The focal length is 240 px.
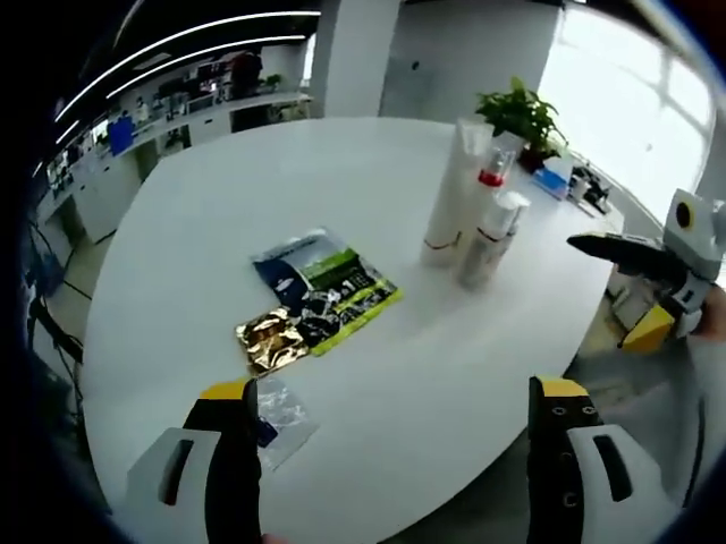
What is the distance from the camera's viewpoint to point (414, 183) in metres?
0.476

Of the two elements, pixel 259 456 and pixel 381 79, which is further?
pixel 381 79

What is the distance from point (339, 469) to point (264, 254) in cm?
25.6

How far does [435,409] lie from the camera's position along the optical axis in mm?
187

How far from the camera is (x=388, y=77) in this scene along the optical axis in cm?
247.0

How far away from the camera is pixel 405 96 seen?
2.483 m

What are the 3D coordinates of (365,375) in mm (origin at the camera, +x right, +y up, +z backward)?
(-19, -85, -202)

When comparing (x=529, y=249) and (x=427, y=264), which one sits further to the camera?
(x=529, y=249)

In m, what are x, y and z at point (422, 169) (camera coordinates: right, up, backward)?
(0.087, 0.271, -0.543)

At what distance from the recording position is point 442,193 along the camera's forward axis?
0.233 metres

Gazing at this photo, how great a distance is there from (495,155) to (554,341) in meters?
0.242

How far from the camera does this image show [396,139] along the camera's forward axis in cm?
71.3

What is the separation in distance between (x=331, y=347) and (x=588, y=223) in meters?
0.861

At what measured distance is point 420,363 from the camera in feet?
0.712

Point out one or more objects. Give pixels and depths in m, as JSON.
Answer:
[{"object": "potted plant", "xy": [522, 113], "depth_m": 0.668}, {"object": "red collar", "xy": [491, 178], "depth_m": 0.237}, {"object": "round white table", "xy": [374, 170], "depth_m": 0.494}, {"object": "gold sachet", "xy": [270, 336], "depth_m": 0.210}, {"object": "white bottle", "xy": [490, 240], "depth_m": 0.232}, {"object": "tall white tube", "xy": [454, 187], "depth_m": 0.224}]

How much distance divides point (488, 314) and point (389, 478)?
0.684 ft

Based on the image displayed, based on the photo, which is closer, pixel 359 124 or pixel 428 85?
pixel 359 124

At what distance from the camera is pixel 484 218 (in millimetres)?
230
